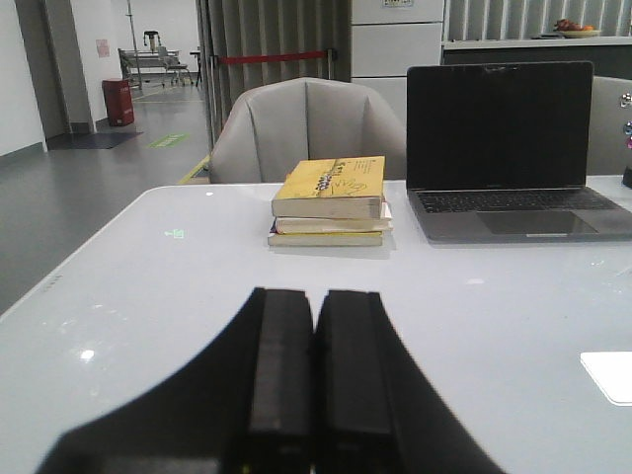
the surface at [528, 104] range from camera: 79.4 centimetres
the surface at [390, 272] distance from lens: 57.2 centimetres
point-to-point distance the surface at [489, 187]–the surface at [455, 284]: 34.0 centimetres
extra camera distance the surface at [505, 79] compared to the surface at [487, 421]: 43.5 centimetres
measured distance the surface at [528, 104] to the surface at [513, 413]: 58.0 centimetres
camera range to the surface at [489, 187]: 82.1 centimetres
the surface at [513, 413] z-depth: 35.7 centimetres
